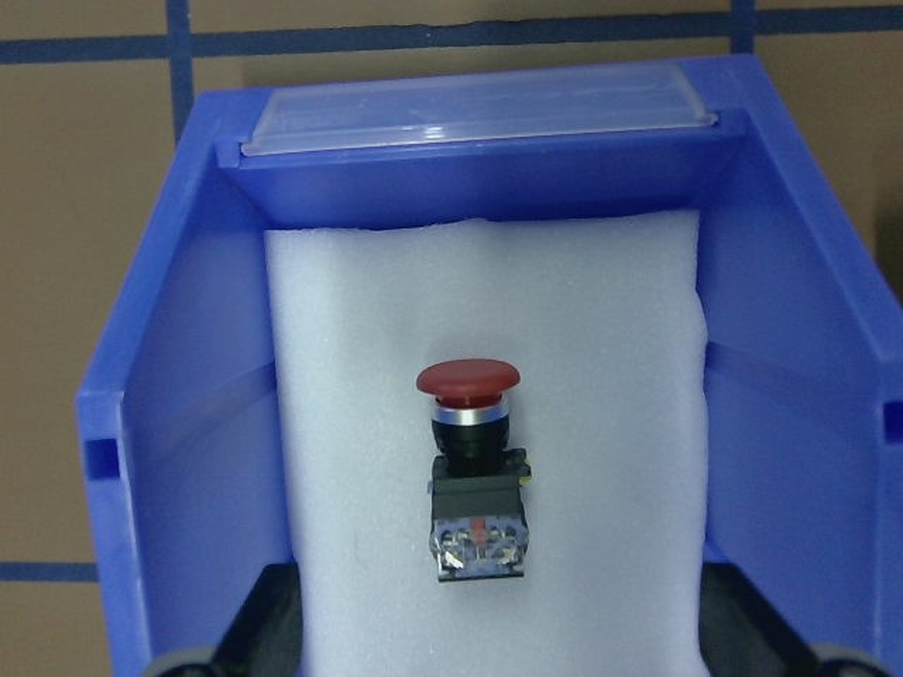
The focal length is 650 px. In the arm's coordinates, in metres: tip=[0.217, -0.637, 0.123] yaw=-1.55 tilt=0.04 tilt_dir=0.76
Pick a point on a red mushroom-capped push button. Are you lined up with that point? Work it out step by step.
Red mushroom-capped push button: at (473, 473)
Spot straight below the gripper: (496, 480)
Gap right in the image ≈ -0.009 m
Gap up in the image ≈ 0.002 m
Image right, in the arm's axes = (cos(yaw), sin(yaw)) = (cos(-1.55), sin(-1.55)) = (0.021, -1.000)
Image up, in the arm's axes = (-sin(yaw), cos(yaw)) = (1.000, 0.021)
Move = gap right × image right + gap up × image up = -0.009 × (0.021, -1.000) + 0.002 × (1.000, 0.021) = (0.002, 0.009) m
Target = tip + move = (0.217, -0.637) + (0.002, 0.009) = (0.219, -0.628) m
Distance to move = √(0.002² + 0.009²) = 0.009 m
Lined up (within 0.02 m)? 0.009 < 0.02, so yes
